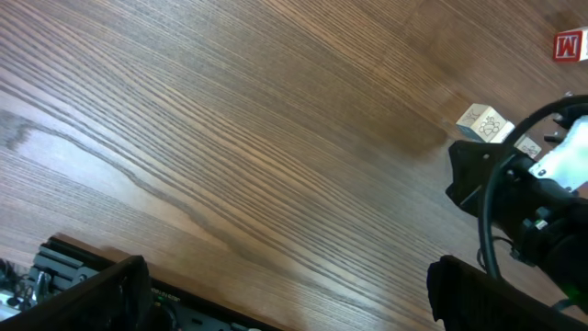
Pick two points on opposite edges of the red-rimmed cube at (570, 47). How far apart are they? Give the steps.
Physical span ≈ 3.1 cm
Endpoints: (570, 30), (570, 61)
Span in pixels = 61 - 30 = 31 px
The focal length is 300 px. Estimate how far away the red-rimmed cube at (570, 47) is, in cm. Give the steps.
Depth = focal length · physical span / span in pixels = 300 · 3.1 / 31 = 30.0 cm
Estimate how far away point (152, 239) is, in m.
0.363
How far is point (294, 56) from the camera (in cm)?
31.4
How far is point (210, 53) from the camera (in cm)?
30.6
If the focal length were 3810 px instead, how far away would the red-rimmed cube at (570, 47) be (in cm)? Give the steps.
Depth = focal length · physical span / span in pixels = 3810 · 3.1 / 31 = 381.0 cm
